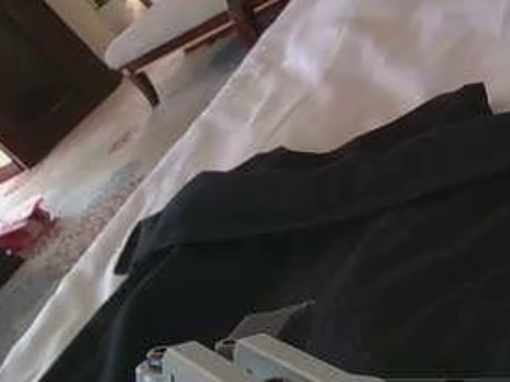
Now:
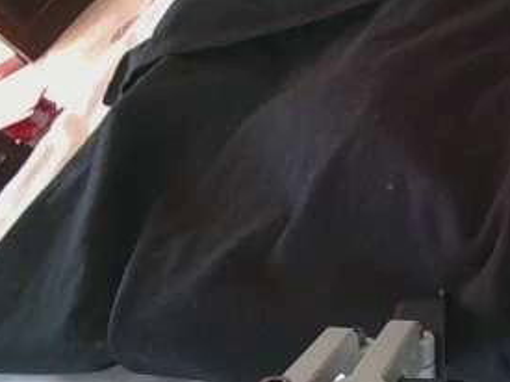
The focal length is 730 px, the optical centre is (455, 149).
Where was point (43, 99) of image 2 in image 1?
[37, 209]
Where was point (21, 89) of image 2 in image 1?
[15, 196]
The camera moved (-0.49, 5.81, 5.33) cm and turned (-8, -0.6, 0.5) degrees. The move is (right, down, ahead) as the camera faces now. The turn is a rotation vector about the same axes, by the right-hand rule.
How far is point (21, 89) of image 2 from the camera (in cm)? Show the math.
Same point in image 1: (15, 196)
Lens distortion: small
Without the rotation = (15, 196) rotated by (8, 0.6, -0.5) degrees = (25, 98)
Disparity in y = 98 - 89 = 9 px, too small to triangulate
Depth ≈ 405.7 cm
